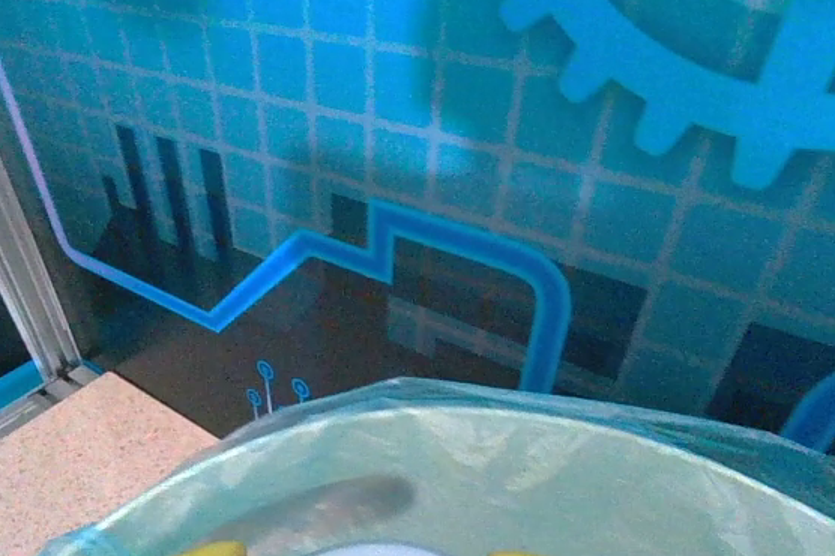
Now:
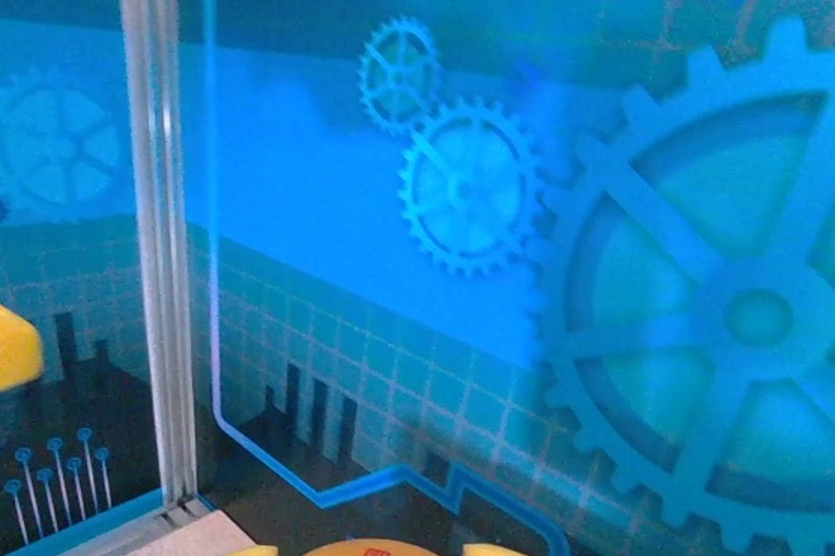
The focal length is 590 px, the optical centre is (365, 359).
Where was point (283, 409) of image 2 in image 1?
[132, 204]
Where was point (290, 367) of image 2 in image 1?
[121, 132]
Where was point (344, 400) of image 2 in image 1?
[202, 156]
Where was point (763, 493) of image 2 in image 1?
out of view
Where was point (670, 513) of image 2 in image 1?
[751, 163]
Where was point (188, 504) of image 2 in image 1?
[72, 373]
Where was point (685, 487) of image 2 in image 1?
[785, 99]
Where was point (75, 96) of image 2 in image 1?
out of view
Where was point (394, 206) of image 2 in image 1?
out of view
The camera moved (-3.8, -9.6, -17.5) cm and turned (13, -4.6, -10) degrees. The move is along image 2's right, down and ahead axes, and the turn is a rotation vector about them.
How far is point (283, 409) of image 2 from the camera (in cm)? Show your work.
Same point in image 1: (132, 204)
Lens distortion: small
Corrected for the turn = (132, 204) rotated by (-13, 4.6, 10) degrees = (210, 312)
Shift in y = 312 - 409 = -97 px
Pixels from centre = 312 - 359 = -47 px
Depth = (focal length · move down - pixels from centre · move ahead) / shift = (590 · (-9.6) - (-47) · (-17.5)) / (-97) = (-5664 - 822.5) / (-97) = -6486.5 / (-97) = 66.9 cm
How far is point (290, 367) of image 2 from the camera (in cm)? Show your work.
Same point in image 1: (121, 132)
Lens distortion: small
Corrected for the turn = (121, 132) rotated by (-13, 4.6, 10) degrees = (216, 248)
Shift in y = 248 - 367 = -119 px
Pixels from centre = 248 - 359 = -111 px
Depth = (focal length · move down - pixels from centre · move ahead) / shift = (590 · (-9.6) - (-111) · (-17.5)) / (-119) = (-5664 - 1942.5) / (-119) = -7606.5 / (-119) = 63.9 cm
